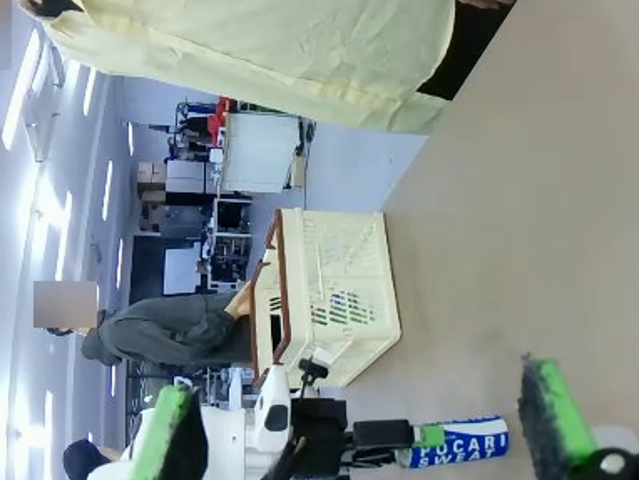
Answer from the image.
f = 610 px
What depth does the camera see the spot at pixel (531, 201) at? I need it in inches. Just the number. 25.7
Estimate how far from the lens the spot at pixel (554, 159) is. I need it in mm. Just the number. 610
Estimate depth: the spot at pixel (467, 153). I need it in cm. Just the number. 82.2
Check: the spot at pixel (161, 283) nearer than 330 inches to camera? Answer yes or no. Yes.
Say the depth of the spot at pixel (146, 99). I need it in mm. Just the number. 4963
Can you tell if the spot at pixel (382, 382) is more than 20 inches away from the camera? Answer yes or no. Yes.
